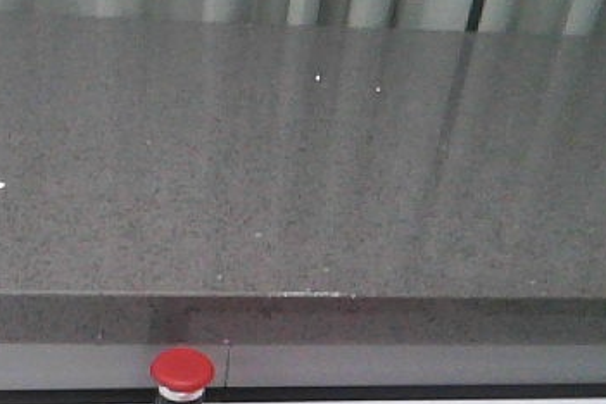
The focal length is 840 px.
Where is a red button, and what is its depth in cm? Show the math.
Pixel: (182, 370)
Endpoints: (151, 370), (213, 370)
Size in the image = 213 - 151 = 62 px
True size ≈ 3.8 cm
Depth = focal length × true size / size in the image = 840 × 3.8 / 62 = 51.5 cm
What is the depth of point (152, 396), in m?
0.607
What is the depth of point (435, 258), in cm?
59.8
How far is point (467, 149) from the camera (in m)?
0.768
